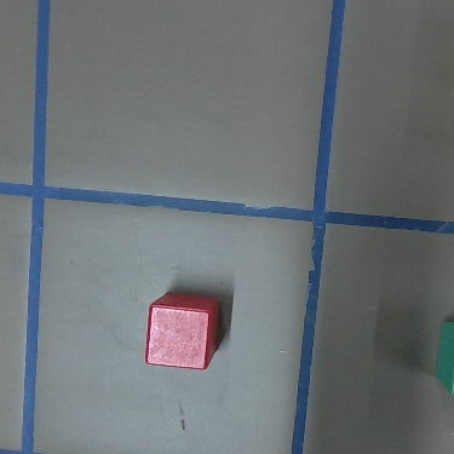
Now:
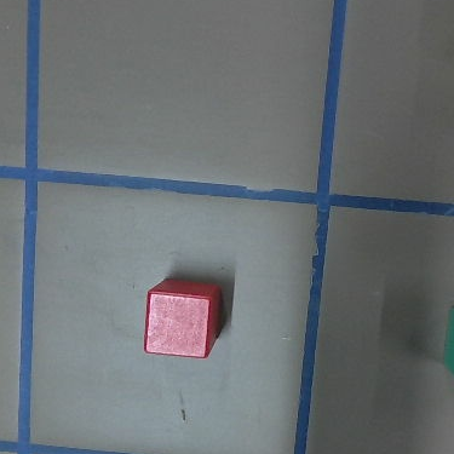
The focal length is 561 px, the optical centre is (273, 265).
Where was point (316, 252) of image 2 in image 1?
[312, 267]
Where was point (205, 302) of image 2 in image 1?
[204, 315]
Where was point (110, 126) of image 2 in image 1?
[115, 146]
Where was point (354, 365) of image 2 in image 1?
[348, 377]
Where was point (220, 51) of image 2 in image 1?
[221, 75]
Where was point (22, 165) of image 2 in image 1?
[29, 182]
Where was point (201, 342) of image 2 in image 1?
[200, 353]
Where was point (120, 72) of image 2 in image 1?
[125, 94]
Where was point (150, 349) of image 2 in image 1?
[151, 360]
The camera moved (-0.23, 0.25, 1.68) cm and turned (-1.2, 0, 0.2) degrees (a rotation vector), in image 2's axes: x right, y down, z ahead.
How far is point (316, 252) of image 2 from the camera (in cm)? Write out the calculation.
Same point in image 1: (312, 267)
Lens distortion: small
With the camera's turn undone = (312, 267) rotated by (1.2, 0, -0.2) degrees = (312, 255)
Parallax in x = 312 − 316 = -4 px, too small to triangulate
Depth ≈ 45.9 cm
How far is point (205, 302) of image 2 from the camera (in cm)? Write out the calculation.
Same point in image 1: (204, 315)
Lens distortion: small
With the camera's turn undone = (204, 315) rotated by (1.2, 0, -0.2) degrees = (204, 303)
Parallax in x = 204 − 205 = -1 px, too small to triangulate
Depth ≈ 41.5 cm
